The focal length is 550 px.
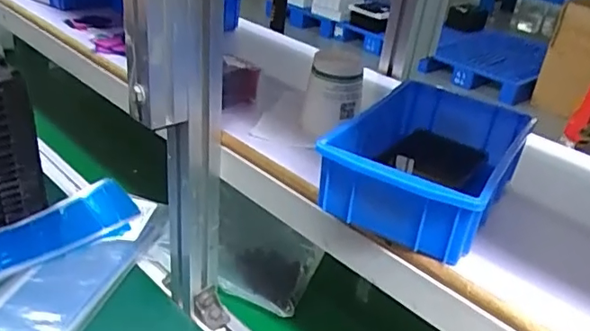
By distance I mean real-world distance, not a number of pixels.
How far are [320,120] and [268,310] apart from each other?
0.24m

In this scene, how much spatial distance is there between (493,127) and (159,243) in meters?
0.43

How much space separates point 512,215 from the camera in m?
0.47

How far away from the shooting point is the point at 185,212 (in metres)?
0.60

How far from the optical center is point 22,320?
1.940 ft

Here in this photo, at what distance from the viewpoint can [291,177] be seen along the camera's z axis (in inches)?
19.40

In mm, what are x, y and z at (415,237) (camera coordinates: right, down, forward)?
(90, 54, 404)

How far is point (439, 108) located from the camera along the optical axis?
54.9 centimetres

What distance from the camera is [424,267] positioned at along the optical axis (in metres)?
0.41

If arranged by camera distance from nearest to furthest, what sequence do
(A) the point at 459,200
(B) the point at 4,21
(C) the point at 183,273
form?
(A) the point at 459,200 → (C) the point at 183,273 → (B) the point at 4,21

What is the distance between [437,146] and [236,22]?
1.400 feet

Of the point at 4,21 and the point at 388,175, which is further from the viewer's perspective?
the point at 4,21

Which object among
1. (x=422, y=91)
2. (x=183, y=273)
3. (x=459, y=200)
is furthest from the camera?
(x=183, y=273)

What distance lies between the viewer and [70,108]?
1245 millimetres

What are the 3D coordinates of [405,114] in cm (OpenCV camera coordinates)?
(11.1, -5.1, 54.8)

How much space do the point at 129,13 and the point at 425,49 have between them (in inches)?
17.32

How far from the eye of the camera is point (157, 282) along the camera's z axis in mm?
681

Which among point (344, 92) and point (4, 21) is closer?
point (344, 92)

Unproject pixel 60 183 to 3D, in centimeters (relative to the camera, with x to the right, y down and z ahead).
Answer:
(-36.0, 2.7, 83.7)

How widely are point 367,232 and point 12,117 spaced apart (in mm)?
499

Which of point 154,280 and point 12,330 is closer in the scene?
point 12,330

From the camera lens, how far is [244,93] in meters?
0.59

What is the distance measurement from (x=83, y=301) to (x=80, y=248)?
0.10 metres
